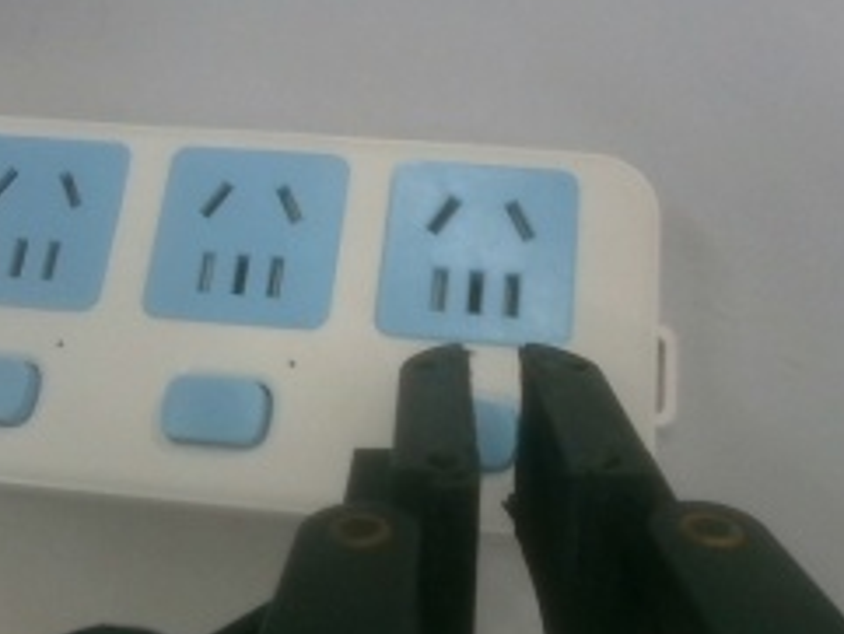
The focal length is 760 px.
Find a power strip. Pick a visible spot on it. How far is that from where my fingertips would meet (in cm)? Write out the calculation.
Where the fingertips would meet: pixel (486, 401), depth ≈ 11.2 cm
Power strip: pixel (99, 309), depth ≈ 13.5 cm
Ahead = object depth - fingertip depth = 13.5 - 11.2 = 2.3 cm
Right of the fingertips ≈ -6.7 cm
Down from the fingertips ≈ -1.5 cm
Total distance = √(ahead² + right² + down²) = √(2.3² + (-6.7)² + (-1.5)²) = 7.2 cm
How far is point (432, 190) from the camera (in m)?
0.139
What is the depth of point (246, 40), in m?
0.184
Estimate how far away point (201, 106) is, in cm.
18.0
